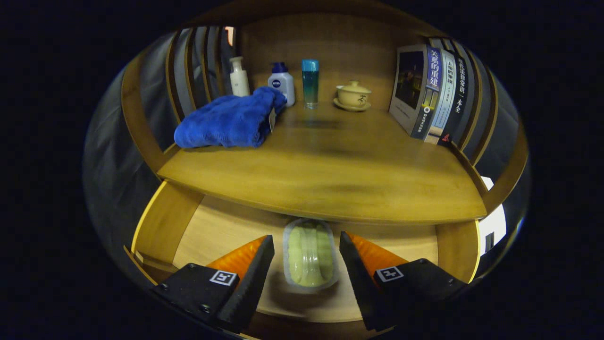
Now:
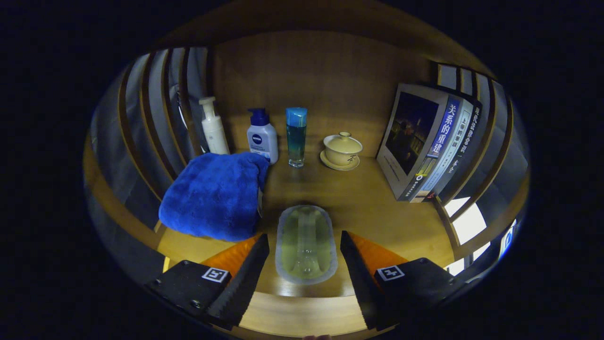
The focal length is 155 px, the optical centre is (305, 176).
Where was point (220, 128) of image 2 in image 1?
[244, 78]
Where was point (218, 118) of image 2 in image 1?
[244, 71]
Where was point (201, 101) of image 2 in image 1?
[231, 59]
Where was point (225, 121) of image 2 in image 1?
[249, 79]
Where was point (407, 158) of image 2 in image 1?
[413, 97]
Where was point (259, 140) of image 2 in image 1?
[278, 84]
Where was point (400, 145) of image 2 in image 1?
[406, 90]
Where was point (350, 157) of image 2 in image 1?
[360, 96]
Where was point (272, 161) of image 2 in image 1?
[289, 104]
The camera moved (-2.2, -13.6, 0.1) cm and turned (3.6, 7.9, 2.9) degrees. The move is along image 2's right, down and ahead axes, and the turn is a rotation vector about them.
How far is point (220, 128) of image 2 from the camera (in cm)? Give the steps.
In image 1: (244, 78)
Lens distortion: too large to triangulate
Depth by eye ≈ 28.9 cm
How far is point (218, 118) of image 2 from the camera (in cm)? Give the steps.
In image 1: (244, 71)
Lens distortion: too large to triangulate
Depth by eye ≈ 27.4 cm
